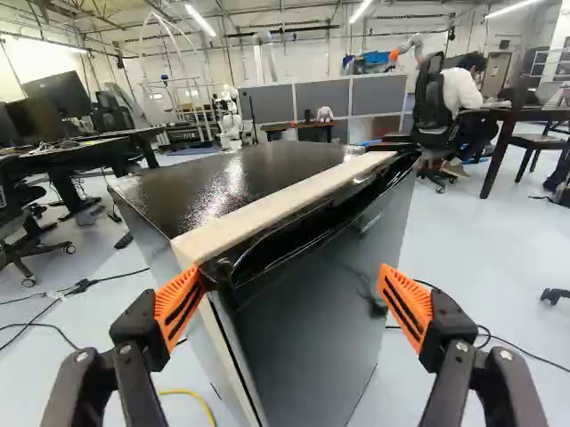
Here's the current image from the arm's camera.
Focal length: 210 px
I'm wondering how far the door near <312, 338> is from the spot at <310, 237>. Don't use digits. fifteen centimetres
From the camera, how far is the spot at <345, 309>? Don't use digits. thirty-four centimetres
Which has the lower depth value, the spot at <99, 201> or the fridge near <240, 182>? the fridge near <240, 182>
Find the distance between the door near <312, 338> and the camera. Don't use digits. twenty-eight centimetres
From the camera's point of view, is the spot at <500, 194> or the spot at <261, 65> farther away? the spot at <261, 65>
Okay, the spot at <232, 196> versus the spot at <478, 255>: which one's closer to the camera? the spot at <232, 196>
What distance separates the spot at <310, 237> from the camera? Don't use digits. twenty-two centimetres
